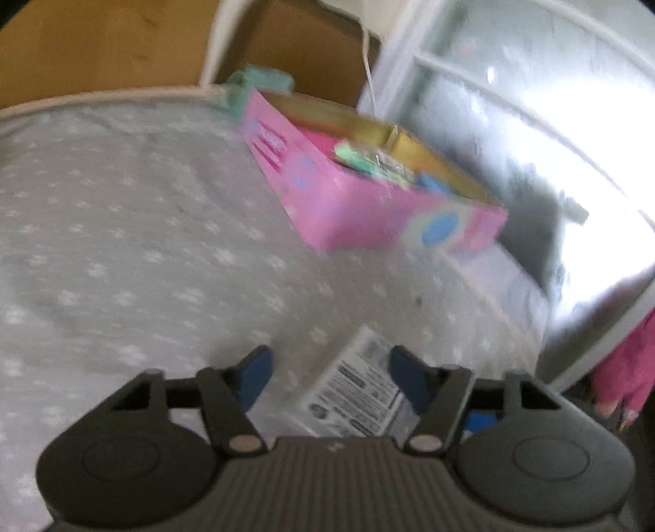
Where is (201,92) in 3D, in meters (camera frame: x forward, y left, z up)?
(0.387, 0.217, 0.304)

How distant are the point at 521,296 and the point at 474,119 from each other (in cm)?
37.9

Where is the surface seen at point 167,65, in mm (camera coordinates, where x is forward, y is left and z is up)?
(322, 255, 327)

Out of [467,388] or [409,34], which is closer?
[467,388]

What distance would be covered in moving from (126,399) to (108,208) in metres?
0.20

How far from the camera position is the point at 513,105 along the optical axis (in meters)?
0.45

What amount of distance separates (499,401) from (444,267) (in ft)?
0.86

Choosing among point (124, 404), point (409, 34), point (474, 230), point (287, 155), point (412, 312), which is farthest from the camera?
point (409, 34)

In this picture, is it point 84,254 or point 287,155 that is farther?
point 287,155

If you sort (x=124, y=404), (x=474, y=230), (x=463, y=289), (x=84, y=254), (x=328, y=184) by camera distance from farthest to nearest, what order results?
1. (x=474, y=230)
2. (x=463, y=289)
3. (x=328, y=184)
4. (x=84, y=254)
5. (x=124, y=404)

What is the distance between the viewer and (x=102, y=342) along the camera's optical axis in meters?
0.13

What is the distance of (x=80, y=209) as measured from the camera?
18.2cm

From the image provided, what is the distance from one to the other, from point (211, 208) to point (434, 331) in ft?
0.72

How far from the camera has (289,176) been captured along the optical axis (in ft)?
0.90

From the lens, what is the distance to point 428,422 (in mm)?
67

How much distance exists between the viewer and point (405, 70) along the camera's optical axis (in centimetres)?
56.3

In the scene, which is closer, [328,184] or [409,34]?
[328,184]

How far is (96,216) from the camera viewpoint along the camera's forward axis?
0.606ft

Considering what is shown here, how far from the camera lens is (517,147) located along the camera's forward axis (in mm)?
479

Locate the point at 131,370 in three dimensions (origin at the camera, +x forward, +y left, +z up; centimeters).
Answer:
(12.5, 10.4, -4.5)

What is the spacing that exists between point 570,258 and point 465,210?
1.188ft

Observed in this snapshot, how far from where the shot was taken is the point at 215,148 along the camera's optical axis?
13.56 inches

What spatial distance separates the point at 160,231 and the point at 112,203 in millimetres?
63
